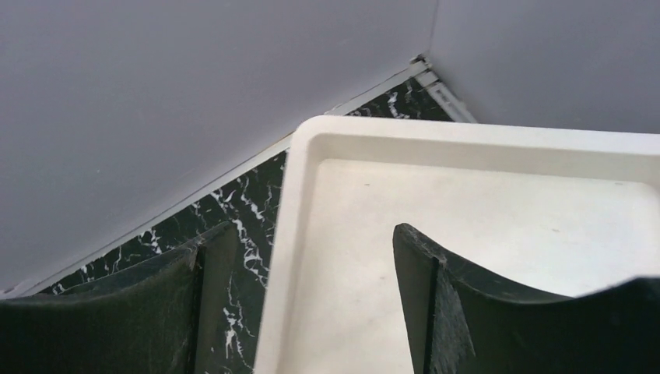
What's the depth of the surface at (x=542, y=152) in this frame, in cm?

22.2 centimetres

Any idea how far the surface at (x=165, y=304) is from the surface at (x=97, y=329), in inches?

1.0 inches

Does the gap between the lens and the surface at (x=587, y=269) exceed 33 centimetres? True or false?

false

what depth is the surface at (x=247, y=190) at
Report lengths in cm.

53.7 centimetres

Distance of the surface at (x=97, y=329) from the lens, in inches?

2.4 inches

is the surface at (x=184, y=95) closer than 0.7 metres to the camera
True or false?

true

